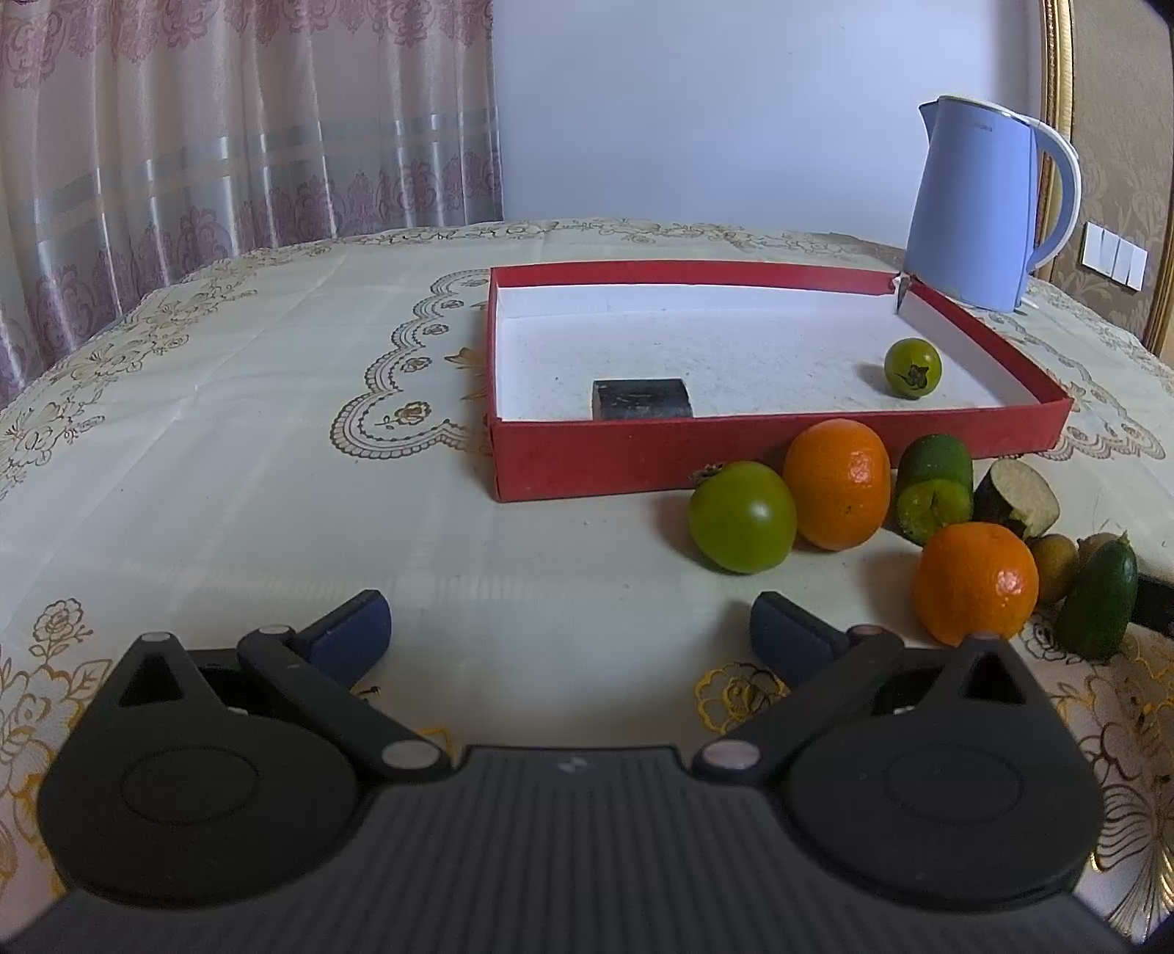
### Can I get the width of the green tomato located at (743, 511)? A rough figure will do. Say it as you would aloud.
Thirty-three millimetres

